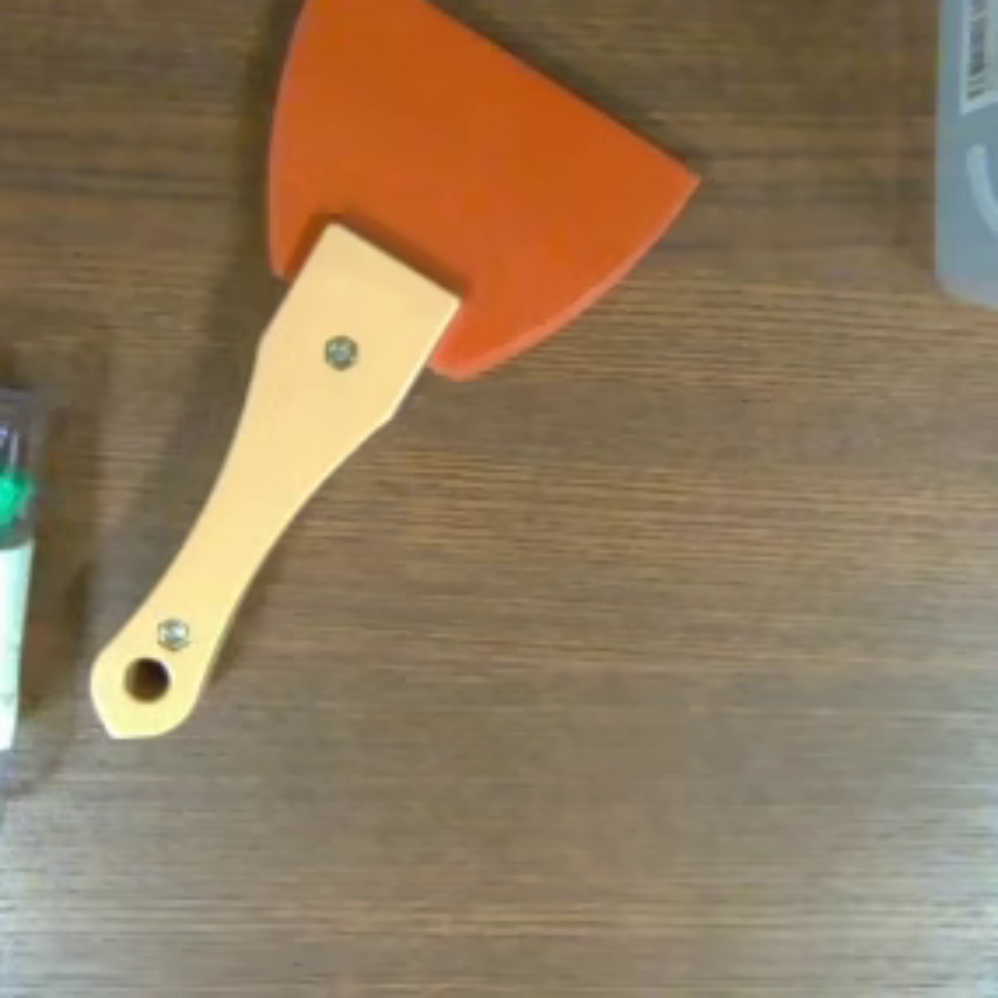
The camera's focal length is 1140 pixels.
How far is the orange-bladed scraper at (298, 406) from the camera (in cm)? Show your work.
Real span ≈ 17.6 cm
Edge pixels: (102, 715), (518, 62)
Span in pixels = √((518 − 102)² + (715 − 62)²) = 774 px
Distance = focal length × real span / span in pixels = 1140 × 17.6 / 774 = 25.9 cm
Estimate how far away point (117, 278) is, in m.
0.266
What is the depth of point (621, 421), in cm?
27.1
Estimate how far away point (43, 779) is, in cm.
27.9
